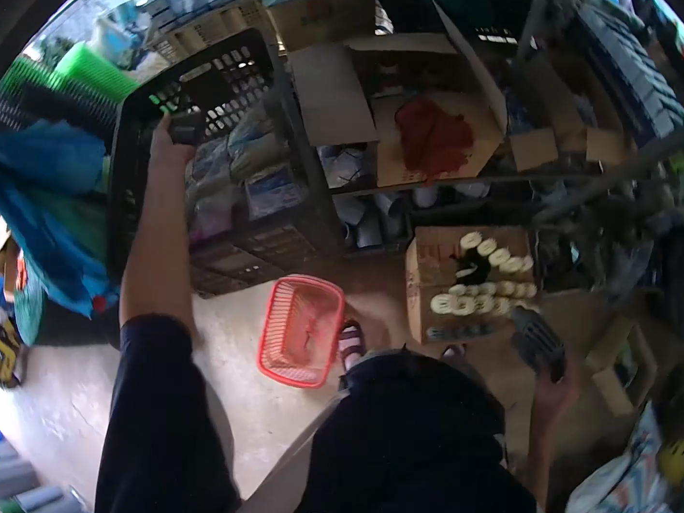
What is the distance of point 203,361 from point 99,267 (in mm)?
1221

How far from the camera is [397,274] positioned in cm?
150.4

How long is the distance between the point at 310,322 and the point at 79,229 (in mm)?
1164

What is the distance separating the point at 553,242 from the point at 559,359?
97.8cm

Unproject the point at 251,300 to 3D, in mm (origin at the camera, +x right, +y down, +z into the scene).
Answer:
(-461, 226, 1459)

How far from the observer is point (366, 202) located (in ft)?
3.339

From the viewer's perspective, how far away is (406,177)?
23.03 inches

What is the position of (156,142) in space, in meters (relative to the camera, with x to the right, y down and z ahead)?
(-0.280, -0.181, 0.368)

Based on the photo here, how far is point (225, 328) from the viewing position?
55.94 inches

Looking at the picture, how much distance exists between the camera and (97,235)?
0.350 metres

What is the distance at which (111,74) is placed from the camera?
2.873 feet

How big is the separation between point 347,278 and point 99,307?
3.969 ft

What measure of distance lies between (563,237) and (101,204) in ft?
5.103

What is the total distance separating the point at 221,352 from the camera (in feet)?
4.605

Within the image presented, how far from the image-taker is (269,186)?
56.6 centimetres

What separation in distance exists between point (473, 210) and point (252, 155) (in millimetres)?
873

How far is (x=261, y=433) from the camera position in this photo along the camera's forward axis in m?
1.246

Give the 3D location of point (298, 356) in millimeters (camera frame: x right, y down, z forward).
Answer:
(-204, 485, 1366)
